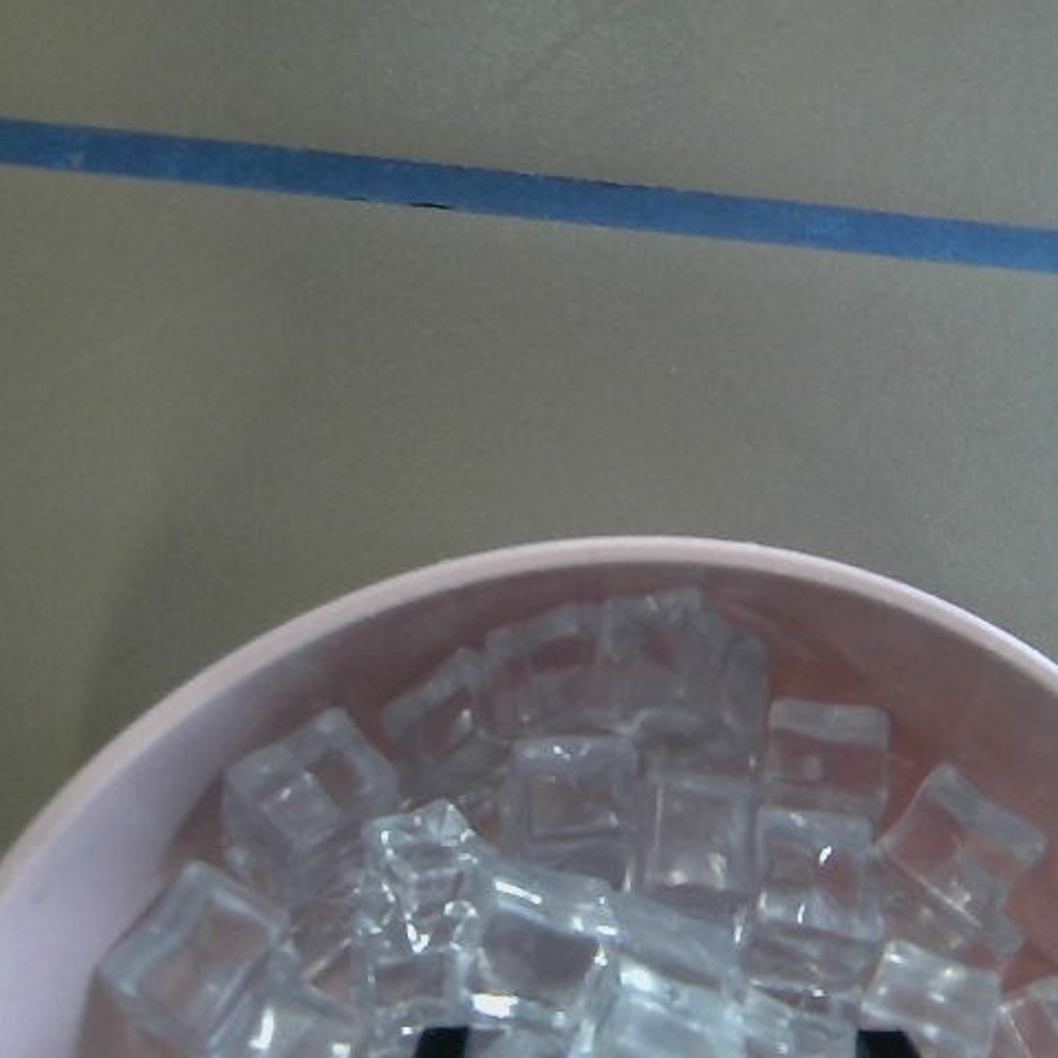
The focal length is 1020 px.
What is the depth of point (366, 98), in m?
0.229
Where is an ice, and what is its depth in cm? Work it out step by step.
Location: (192, 975)
Edge pixels: (146, 915), (259, 1009)
Span in the image = sqrt((259 - 146)^2 + (1009 - 915)^2) = 147 px
True span ≈ 2.6 cm
Depth = focal length * true span / span in the image = 1020 * 2.6 / 147 = 18.0 cm
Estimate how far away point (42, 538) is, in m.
0.223
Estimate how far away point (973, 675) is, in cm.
15.2
